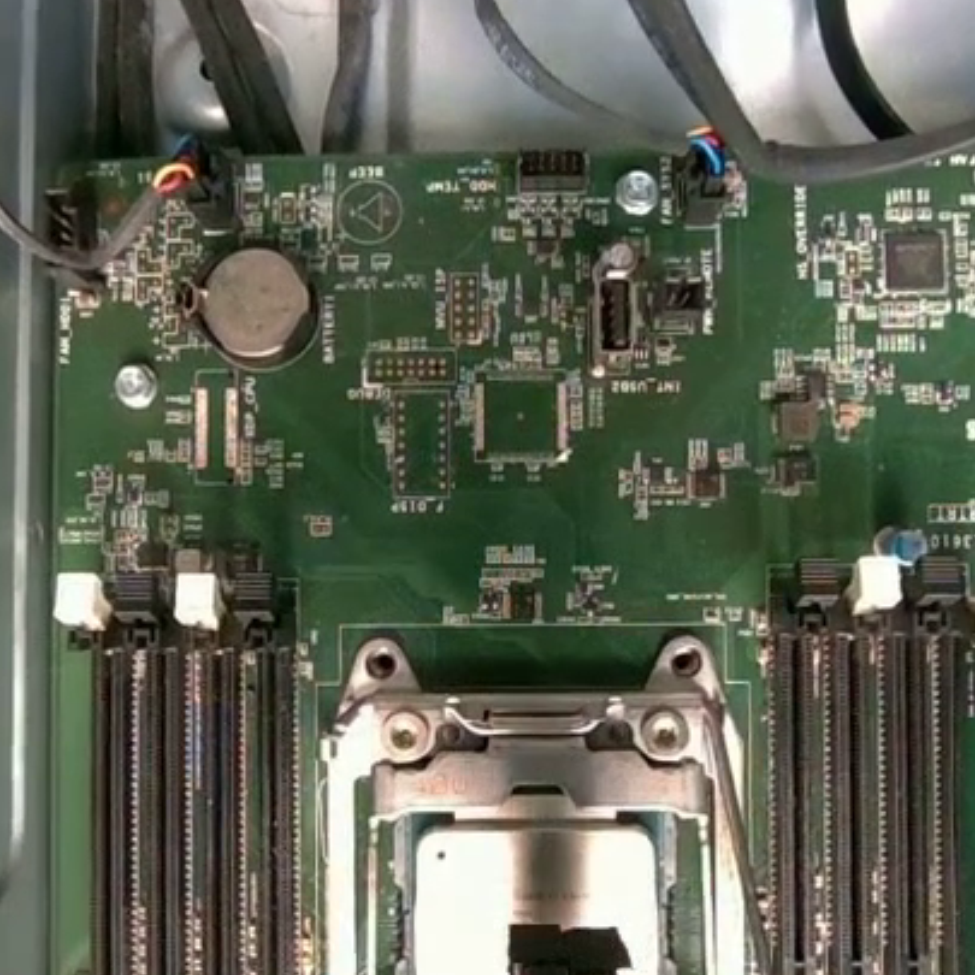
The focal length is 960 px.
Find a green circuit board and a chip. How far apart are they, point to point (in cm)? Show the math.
Green circuit board: at (944, 355), depth ≈ 17.6 cm
Chip: at (913, 253), depth ≈ 17.7 cm
Gap across the image ≈ 2.0 cm
Depth gap = 17.7 - 17.6 = 0.1 cm
Total distance = √(gap across the image² + depth gap²) = √(2.0² + 0.1²) = 2.0 cm
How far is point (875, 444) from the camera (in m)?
0.18
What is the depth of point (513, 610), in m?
0.18
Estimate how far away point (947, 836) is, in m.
0.17
